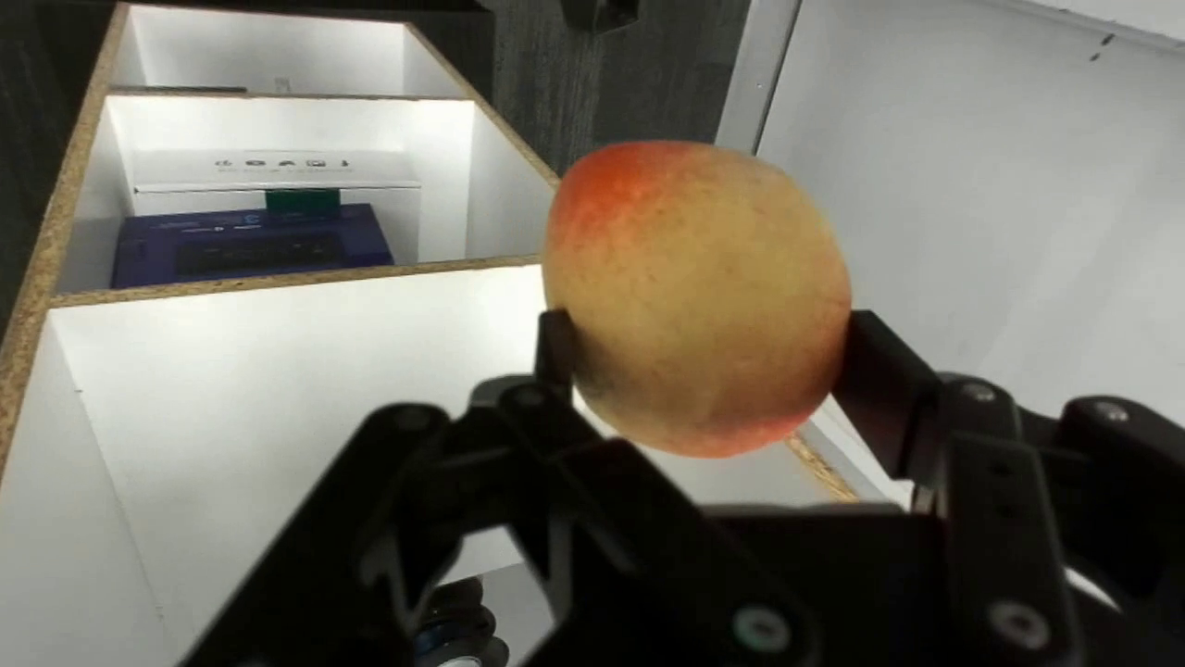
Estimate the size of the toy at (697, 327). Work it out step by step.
True size ≈ 7.6 cm
Endpoints: (697, 143), (697, 457)
Apparent size = 457 − 143 = 314 px
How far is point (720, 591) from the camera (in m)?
0.070
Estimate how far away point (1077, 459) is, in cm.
11.4
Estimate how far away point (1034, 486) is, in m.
0.093
